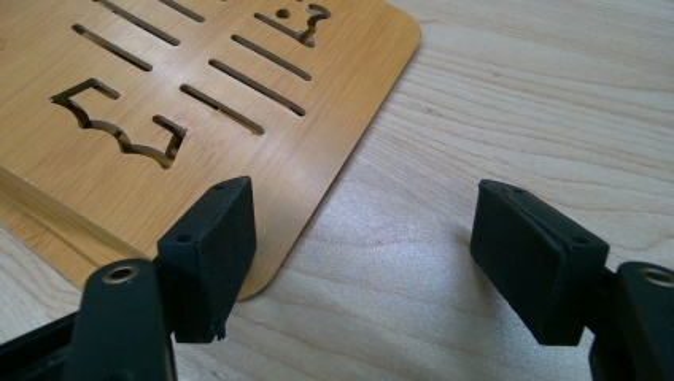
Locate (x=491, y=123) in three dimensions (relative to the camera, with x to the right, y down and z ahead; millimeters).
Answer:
(58, -25, 129)

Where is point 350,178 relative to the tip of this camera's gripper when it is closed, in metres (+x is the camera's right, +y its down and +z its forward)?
(-0.004, -0.011, 0.008)

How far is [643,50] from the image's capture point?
14.3 centimetres

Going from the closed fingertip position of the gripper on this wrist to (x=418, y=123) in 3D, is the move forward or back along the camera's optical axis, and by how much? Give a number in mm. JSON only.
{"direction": "forward", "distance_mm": 19}

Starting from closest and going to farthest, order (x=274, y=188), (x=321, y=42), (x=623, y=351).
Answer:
(x=623, y=351), (x=274, y=188), (x=321, y=42)

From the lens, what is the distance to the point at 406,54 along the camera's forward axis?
0.472 feet

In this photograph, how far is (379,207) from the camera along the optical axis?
0.375 ft

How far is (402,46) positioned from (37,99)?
134 mm

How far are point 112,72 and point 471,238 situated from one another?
13.4 centimetres

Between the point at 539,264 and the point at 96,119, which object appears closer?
the point at 539,264

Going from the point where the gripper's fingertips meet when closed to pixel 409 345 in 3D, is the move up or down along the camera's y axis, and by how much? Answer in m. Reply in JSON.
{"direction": "down", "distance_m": 0.035}

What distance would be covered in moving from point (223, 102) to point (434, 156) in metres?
0.077

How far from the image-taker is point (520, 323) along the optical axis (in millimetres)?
94

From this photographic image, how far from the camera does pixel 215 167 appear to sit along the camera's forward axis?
0.099 meters

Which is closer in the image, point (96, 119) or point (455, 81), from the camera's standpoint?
point (96, 119)

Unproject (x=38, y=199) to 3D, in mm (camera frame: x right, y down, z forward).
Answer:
(-94, 3, 108)

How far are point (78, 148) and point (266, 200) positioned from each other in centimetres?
6.2

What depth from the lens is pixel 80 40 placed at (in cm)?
12.3

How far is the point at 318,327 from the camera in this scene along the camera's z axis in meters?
0.097

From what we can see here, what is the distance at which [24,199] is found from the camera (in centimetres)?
11.4

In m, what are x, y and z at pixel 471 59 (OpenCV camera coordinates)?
(0.057, -0.056, 0.147)

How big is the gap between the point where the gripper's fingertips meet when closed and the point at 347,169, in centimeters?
1.8

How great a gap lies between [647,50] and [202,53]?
0.180 metres

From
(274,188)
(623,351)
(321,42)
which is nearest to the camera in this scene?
(623,351)

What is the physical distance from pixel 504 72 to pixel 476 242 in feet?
0.264

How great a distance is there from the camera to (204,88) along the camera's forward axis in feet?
0.404
